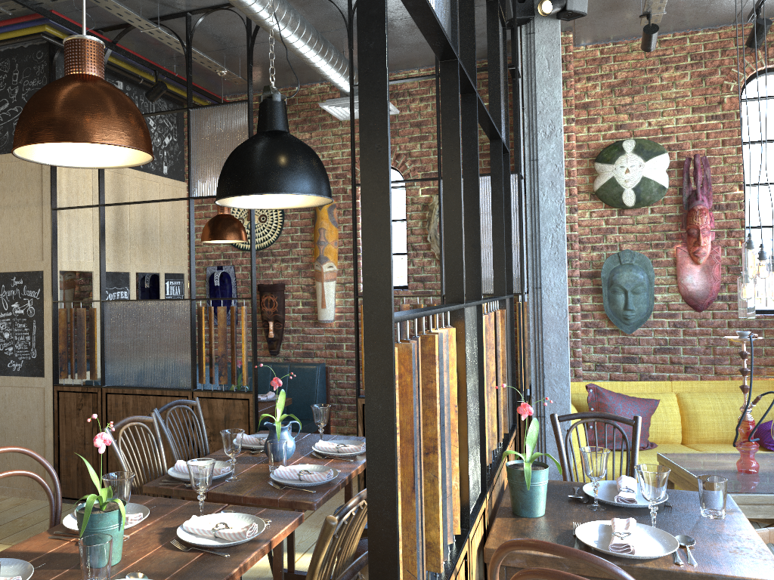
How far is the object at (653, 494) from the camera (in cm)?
198.4
